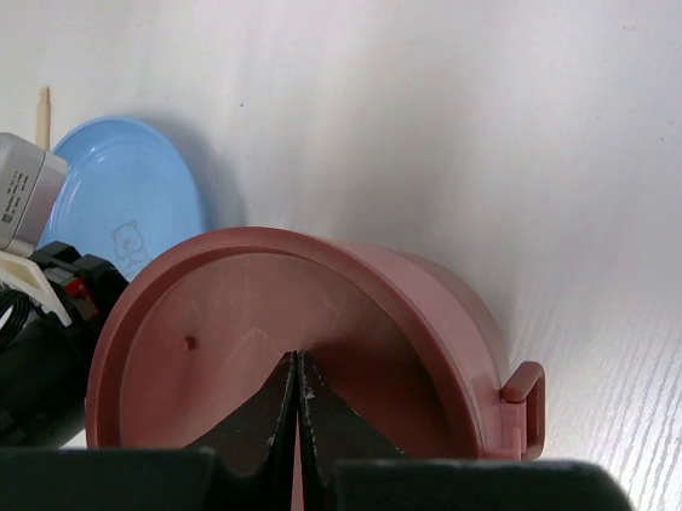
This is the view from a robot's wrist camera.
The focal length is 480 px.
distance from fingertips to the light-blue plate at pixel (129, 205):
0.290 metres
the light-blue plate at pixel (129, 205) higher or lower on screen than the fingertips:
higher
